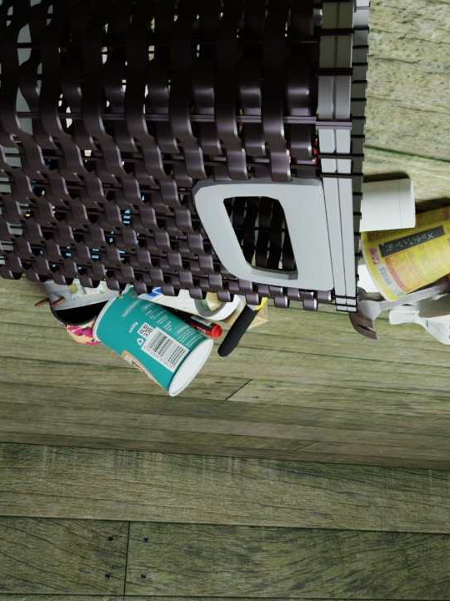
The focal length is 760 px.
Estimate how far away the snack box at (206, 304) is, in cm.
110.0
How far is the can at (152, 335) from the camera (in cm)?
111.6
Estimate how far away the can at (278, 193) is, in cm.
71.1
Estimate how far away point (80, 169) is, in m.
0.75
